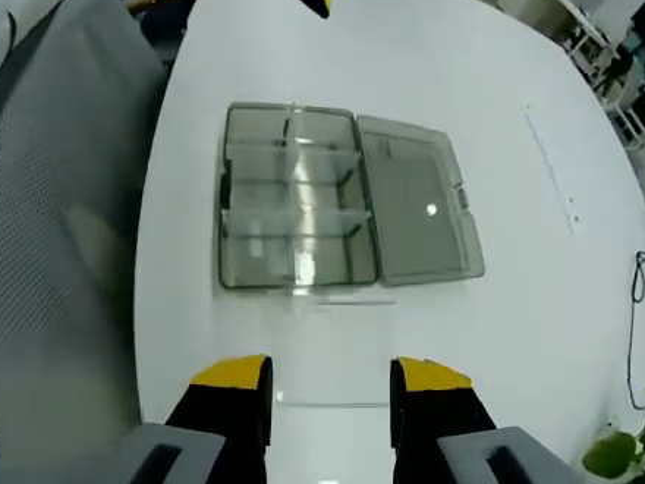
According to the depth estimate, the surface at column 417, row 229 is 0.274 m from the camera.
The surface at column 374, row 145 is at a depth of 0.288 m.
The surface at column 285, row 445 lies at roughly 0.211 m from the camera.
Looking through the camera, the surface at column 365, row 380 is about 0.243 m away.
